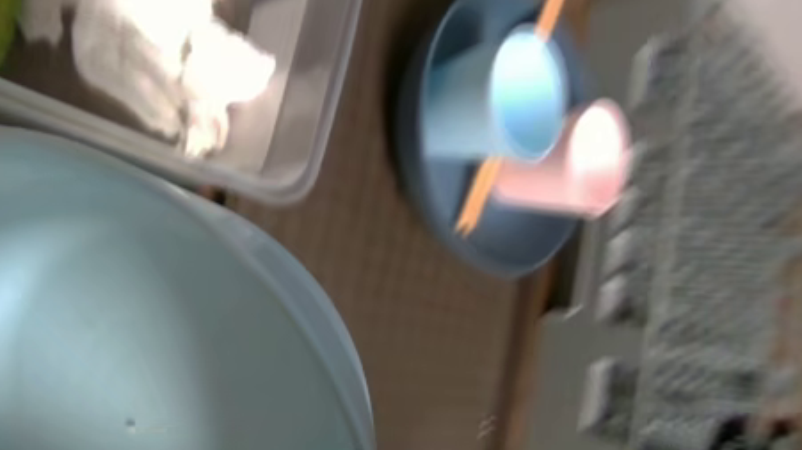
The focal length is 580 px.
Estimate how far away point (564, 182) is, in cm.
39.7
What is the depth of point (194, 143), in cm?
28.5
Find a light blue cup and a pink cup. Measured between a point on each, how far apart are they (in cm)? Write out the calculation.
Light blue cup: pixel (518, 109), depth ~ 38.7 cm
Pink cup: pixel (569, 185), depth ~ 39.5 cm
Difference across the image ~ 6.2 cm
Depth difference = 39.5 - 38.7 = 0.8 cm
Distance = sqrt(difference across the image**2 + depth difference**2) = sqrt(6.2**2 + 0.8**2) = 6.3 cm
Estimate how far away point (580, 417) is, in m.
0.49
